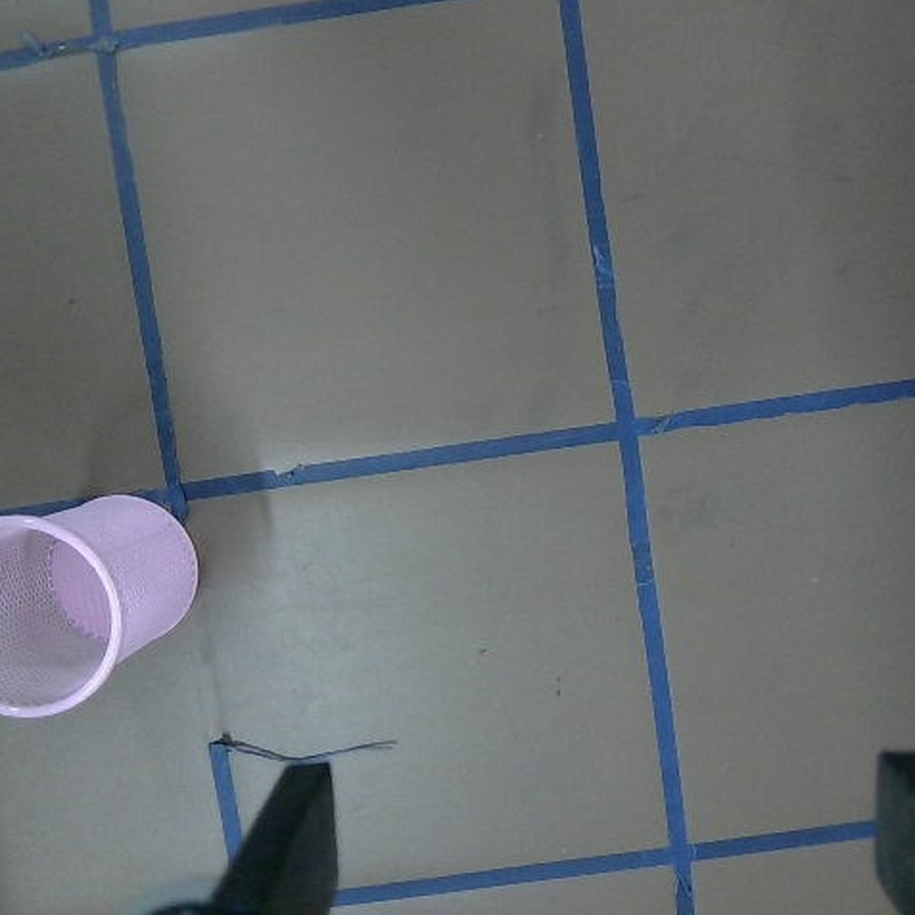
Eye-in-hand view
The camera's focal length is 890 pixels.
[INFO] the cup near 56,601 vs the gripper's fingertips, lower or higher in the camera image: higher
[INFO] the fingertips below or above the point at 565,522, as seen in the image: below
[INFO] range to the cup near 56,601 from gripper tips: 39 cm
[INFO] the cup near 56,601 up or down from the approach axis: down
